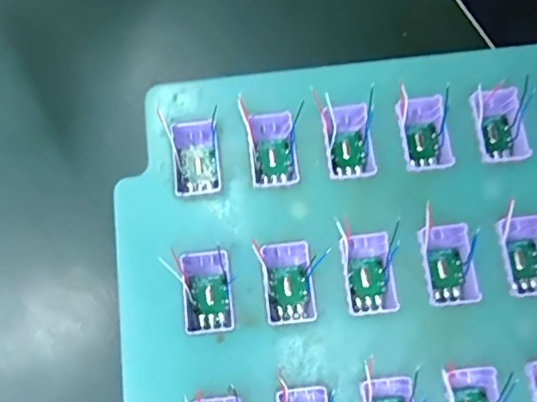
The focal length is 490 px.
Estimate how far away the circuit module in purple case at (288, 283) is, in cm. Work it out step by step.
Edges: (280, 243), (291, 324)
Actual size ≈ 3.3 cm
Size in the image = √((291 - 280)² + (324 - 243)²) = 82 px
Depth = focal length · actual size / size in the image = 490 · 3.3 / 82 = 19.7 cm
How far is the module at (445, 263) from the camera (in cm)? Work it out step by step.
Edges: (443, 225), (458, 305)
Actual size ≈ 3.3 cm
Size in the image = √((458 - 443)² + (305 - 225)²) = 81 px
Depth = focal length · actual size / size in the image = 490 · 3.3 / 81 = 20.0 cm
